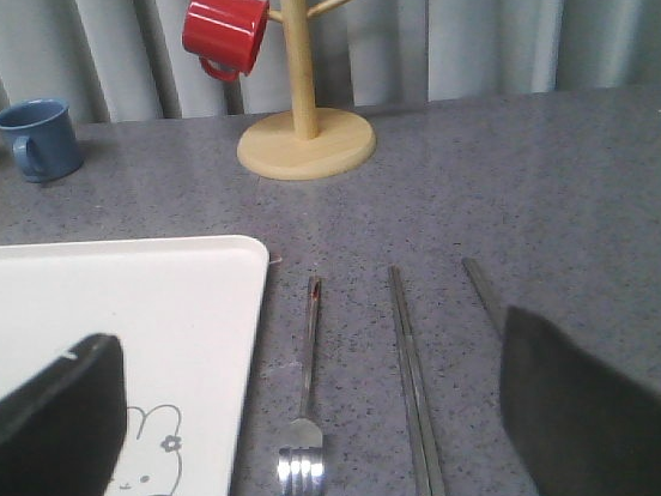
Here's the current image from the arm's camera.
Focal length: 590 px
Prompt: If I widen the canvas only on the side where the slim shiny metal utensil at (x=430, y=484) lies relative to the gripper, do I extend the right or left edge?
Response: right

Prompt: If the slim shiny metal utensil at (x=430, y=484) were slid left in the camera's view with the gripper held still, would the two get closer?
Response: yes

